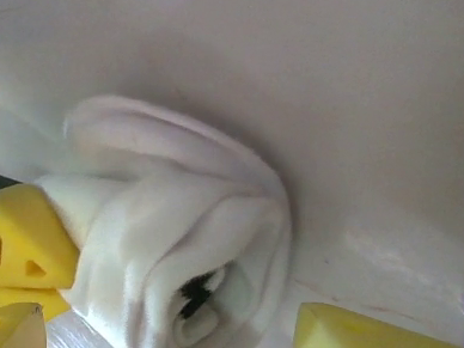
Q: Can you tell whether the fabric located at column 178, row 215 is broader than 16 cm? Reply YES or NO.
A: NO
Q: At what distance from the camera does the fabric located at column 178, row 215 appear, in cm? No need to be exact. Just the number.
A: 12
